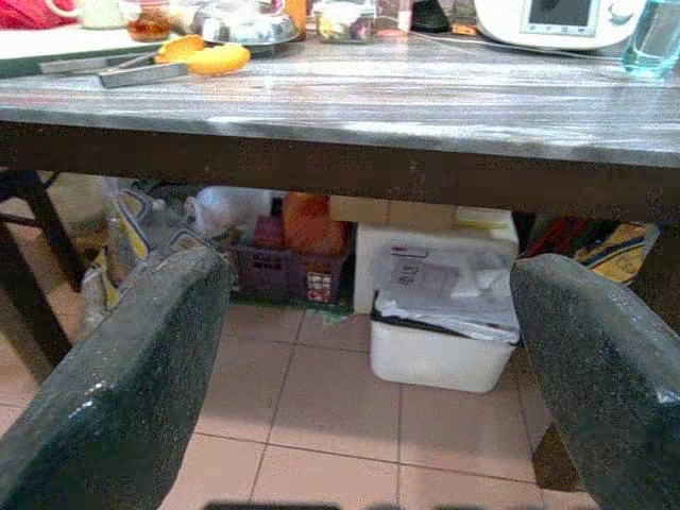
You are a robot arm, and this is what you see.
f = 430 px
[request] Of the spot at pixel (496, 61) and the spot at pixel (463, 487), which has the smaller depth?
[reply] spot at pixel (496, 61)
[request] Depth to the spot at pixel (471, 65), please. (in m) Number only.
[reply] 0.615
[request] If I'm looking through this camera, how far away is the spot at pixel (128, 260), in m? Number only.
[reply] 1.010
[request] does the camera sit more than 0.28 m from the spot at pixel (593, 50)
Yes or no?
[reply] yes
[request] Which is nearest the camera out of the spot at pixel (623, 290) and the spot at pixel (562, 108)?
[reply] spot at pixel (623, 290)
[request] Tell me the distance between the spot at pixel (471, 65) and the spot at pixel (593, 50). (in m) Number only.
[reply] 0.235
